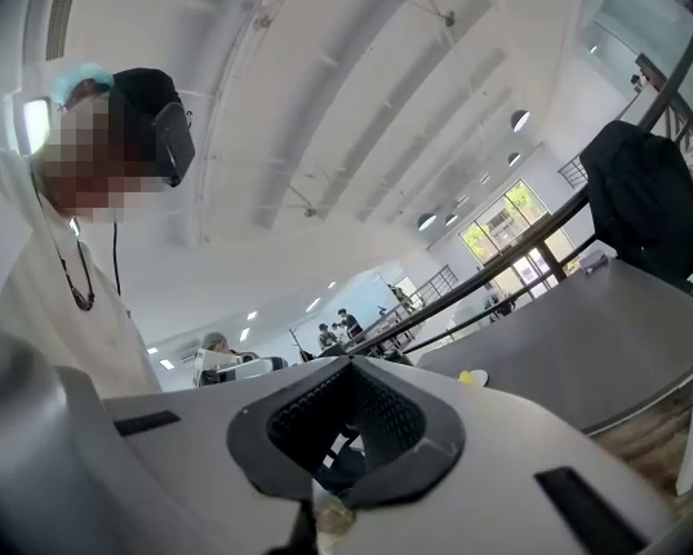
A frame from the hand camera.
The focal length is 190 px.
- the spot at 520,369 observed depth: 31.7 centimetres
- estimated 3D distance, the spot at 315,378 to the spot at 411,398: 4.4 centimetres
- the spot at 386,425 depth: 8.0 centimetres
